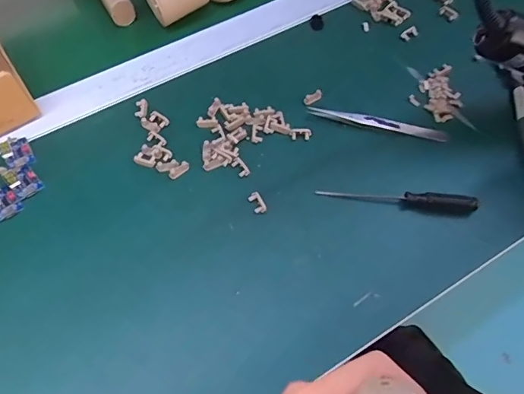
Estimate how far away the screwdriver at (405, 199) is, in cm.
36.9
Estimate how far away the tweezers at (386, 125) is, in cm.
41.1
